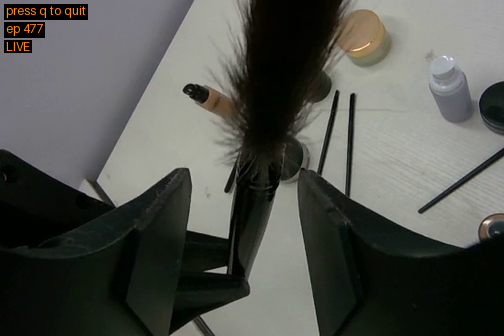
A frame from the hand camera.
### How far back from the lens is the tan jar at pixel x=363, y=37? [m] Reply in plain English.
About 0.420 metres from the camera.

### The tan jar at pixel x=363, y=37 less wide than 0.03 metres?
Nope.

